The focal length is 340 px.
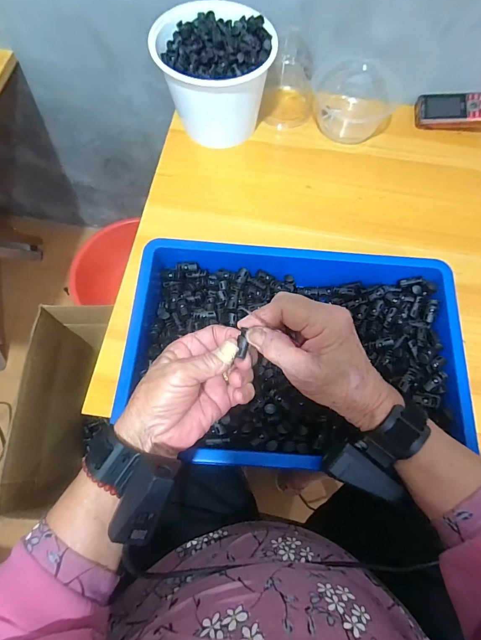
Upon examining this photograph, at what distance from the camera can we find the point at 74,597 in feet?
0.823

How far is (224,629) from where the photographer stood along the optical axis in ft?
0.839

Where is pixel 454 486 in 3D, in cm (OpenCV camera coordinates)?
(17.2, 13.4, 25.2)

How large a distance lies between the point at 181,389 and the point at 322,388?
11.4 centimetres

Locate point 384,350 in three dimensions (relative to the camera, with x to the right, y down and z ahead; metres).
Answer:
(0.167, 0.036, 0.378)

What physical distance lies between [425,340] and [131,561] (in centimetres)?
42.5

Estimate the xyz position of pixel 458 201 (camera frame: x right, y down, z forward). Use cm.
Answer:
(34.1, -18.2, 52.1)

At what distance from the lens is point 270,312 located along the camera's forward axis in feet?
0.923

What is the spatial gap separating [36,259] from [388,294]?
1.041 meters

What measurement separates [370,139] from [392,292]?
303 mm

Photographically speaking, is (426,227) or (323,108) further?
(323,108)

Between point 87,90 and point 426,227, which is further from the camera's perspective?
point 87,90

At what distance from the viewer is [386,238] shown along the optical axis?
51.0 centimetres

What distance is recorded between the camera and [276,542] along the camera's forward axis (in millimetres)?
367

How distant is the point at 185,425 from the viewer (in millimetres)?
291

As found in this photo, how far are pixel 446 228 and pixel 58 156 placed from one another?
872 millimetres

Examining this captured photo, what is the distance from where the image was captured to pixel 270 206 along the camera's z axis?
0.523 meters

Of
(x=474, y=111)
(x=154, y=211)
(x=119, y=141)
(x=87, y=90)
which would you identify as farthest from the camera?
(x=119, y=141)

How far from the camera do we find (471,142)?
62.9 centimetres

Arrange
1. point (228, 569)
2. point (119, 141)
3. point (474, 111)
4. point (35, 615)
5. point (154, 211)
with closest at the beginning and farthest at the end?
point (35, 615), point (228, 569), point (154, 211), point (474, 111), point (119, 141)

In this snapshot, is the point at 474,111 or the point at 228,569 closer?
the point at 228,569

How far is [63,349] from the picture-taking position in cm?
74.1

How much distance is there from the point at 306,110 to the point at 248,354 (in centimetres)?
50.0
